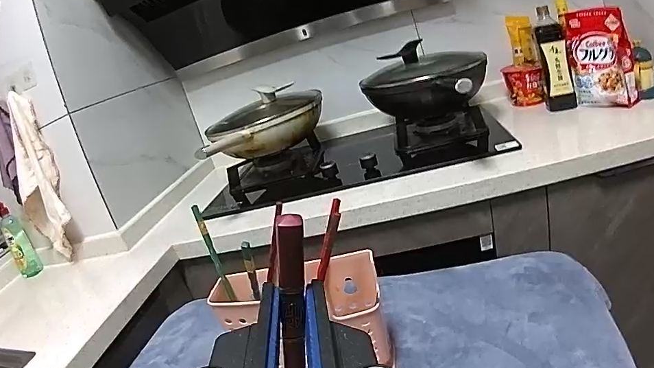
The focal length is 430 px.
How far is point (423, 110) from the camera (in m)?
0.915
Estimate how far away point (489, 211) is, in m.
0.753
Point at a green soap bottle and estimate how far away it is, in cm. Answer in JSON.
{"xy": [18, 243], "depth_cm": 99.7}
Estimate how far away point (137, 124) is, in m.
1.116
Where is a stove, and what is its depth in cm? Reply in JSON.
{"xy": [392, 150], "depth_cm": 102.6}
